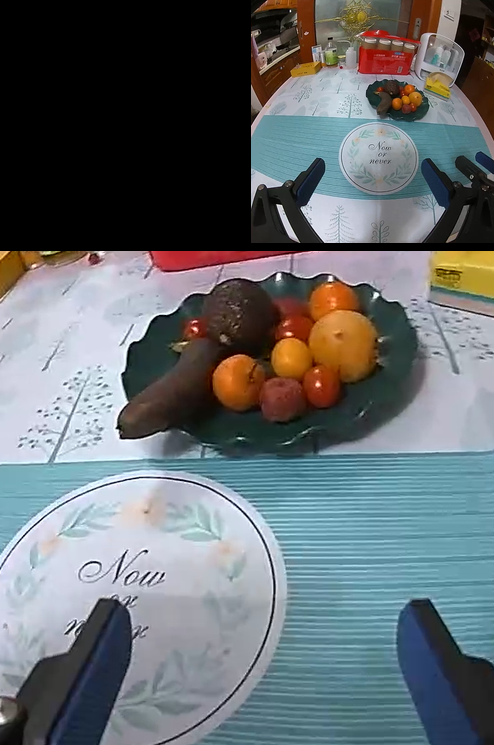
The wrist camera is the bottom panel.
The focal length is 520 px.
1. How far does the camera sit from the avocado at (238,317) in metres? Just the number.
0.403
2. what depth is the dark green plate at (389,363) at
(Unit: metres) Just the number.
0.389
3. need width of the big yellow citrus at (345,345)
(Unit: metres) Just the number.
0.054
4. What is the distance between the camera and the big yellow citrus at (345,345) in metres? Just the number.
0.369
